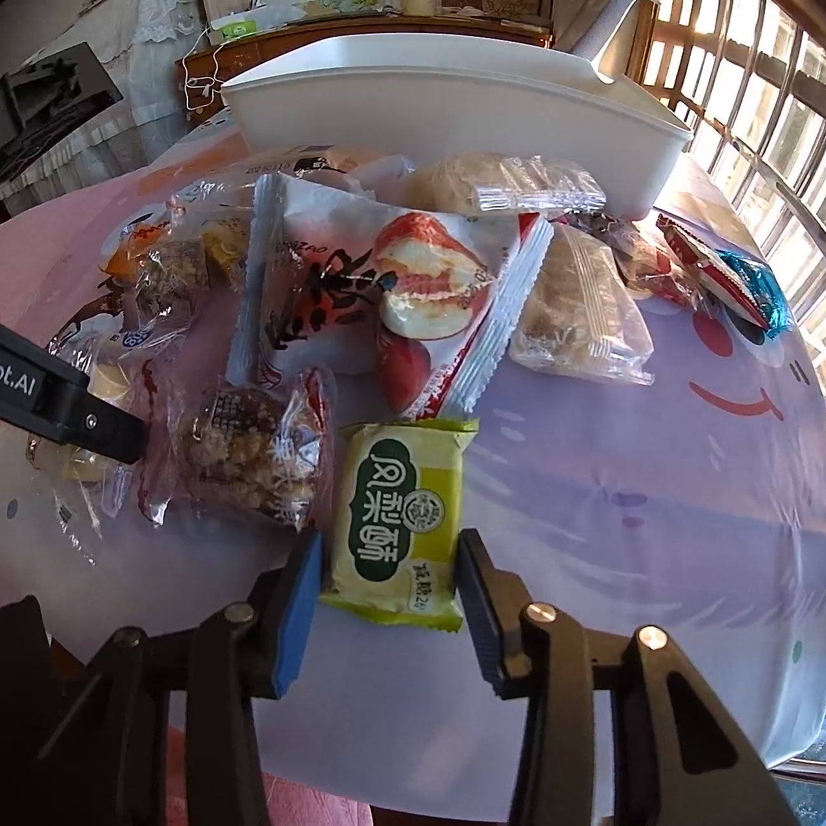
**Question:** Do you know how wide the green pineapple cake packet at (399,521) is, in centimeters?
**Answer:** About 3.9cm.

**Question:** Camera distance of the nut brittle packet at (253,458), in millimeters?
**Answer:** Maybe 111mm.

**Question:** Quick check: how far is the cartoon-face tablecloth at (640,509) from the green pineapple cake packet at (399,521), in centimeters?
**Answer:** Approximately 9.7cm.

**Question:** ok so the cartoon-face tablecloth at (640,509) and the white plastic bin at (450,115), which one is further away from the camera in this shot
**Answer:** It's the white plastic bin.

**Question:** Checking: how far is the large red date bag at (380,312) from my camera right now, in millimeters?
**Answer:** The depth is 102mm.

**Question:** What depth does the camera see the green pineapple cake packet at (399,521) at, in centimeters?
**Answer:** Approximately 11.5cm.

